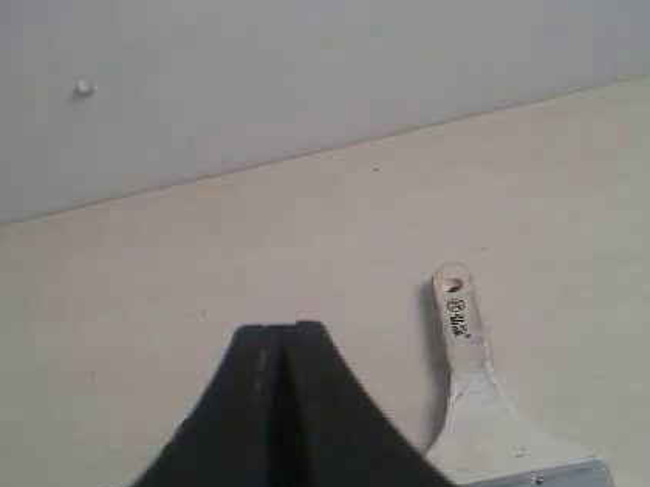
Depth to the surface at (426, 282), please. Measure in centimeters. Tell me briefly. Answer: Roughly 50.4 centimeters from the viewpoint.
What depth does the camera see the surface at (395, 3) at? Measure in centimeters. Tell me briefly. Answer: About 63.6 centimeters from the camera.
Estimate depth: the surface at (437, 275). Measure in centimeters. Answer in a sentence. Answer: I'd estimate 49.3 centimeters.
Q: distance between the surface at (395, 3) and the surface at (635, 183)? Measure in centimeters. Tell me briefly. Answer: roughly 24.5 centimeters
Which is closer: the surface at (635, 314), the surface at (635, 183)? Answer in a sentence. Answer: The surface at (635, 314) is closer to the camera.
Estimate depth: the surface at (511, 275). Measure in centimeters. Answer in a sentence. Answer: I'd say 48.2 centimeters.
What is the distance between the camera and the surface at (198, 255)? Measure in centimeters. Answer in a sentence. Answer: Its depth is about 62.9 centimeters.
